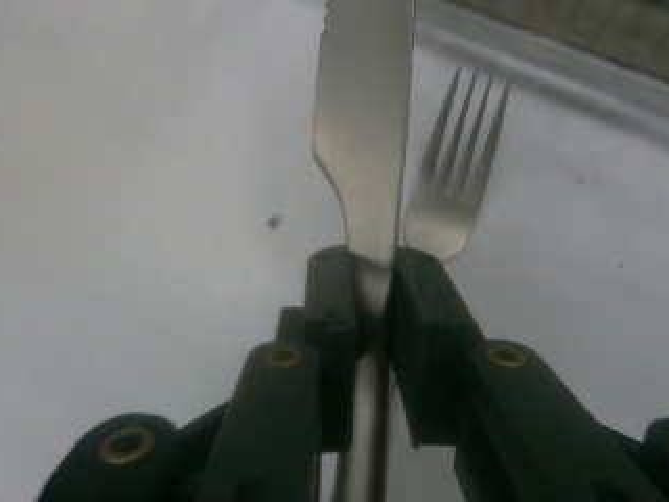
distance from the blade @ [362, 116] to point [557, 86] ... 11.2 cm
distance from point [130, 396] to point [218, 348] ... 3.7 cm
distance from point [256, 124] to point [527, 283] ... 11.8 cm
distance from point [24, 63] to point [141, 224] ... 10.3 cm
